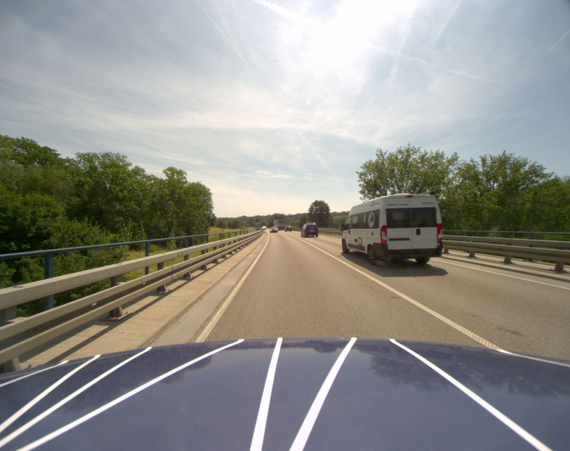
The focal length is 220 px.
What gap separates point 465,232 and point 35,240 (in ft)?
96.5

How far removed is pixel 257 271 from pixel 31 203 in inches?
954

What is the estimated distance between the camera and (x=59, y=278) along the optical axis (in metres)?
15.4

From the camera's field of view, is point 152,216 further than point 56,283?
Yes

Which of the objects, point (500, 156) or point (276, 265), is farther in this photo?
point (500, 156)

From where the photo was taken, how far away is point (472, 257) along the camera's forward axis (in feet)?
19.0

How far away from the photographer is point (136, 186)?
48698 mm

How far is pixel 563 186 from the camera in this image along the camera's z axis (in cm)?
5223

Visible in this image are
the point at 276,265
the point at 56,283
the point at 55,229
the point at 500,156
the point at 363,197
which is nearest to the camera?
the point at 276,265

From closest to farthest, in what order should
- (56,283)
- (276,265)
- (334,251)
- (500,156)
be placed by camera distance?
(276,265) < (334,251) < (56,283) < (500,156)

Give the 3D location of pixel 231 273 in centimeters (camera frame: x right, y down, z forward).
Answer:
(-192, 174, 771)

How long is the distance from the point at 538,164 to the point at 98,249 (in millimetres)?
77253

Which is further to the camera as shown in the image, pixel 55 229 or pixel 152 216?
pixel 152 216

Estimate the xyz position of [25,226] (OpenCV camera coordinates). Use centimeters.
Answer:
(-2146, 13, 1754)

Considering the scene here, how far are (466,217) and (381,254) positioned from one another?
2.42 m

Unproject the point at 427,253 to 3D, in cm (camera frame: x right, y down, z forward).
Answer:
(366, 73, 570)

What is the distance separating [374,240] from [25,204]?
28.2 meters

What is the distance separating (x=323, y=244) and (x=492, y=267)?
11603 mm

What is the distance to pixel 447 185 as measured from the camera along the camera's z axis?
1467 inches

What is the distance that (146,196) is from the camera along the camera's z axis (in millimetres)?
51708

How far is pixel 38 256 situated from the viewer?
18029 mm

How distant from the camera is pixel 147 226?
5334 cm

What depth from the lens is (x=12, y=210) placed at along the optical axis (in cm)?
1796
